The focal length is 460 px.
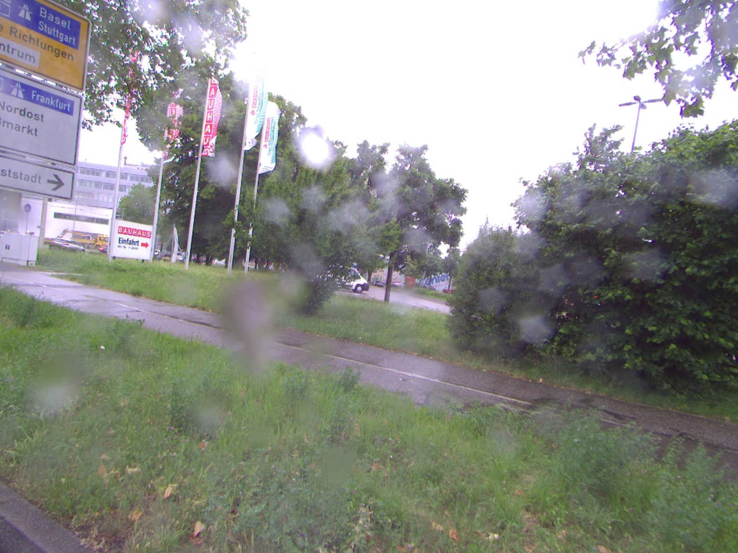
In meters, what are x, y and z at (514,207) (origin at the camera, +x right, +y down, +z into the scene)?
(3.26, -1.50, 10.50)

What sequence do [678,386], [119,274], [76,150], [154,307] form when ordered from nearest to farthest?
1. [76,150]
2. [678,386]
3. [154,307]
4. [119,274]

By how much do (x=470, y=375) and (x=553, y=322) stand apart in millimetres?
2791

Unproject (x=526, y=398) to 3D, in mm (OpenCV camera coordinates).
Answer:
(2377, 1793, 7017)

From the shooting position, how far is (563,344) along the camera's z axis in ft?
30.9

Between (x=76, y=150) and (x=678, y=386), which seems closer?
(x=76, y=150)

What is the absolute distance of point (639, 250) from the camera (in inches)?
345

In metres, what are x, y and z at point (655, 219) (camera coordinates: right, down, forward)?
(5.13, -0.99, 8.54)

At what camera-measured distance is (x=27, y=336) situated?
20.0ft

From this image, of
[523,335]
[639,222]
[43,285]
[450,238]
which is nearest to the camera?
[639,222]

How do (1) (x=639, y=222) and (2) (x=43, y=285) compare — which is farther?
(2) (x=43, y=285)

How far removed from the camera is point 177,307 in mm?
12840

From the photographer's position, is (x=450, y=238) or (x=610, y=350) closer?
(x=610, y=350)

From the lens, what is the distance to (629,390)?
8.31 m

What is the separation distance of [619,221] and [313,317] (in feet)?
25.8

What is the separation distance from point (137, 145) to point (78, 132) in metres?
0.91

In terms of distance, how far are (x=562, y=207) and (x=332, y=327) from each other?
5.77 meters

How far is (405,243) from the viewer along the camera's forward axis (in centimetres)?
1817

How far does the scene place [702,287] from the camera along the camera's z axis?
7.73 meters

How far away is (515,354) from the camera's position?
10.4m

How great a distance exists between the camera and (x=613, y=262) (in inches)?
333

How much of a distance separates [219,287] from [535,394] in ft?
41.4

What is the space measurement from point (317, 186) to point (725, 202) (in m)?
8.64
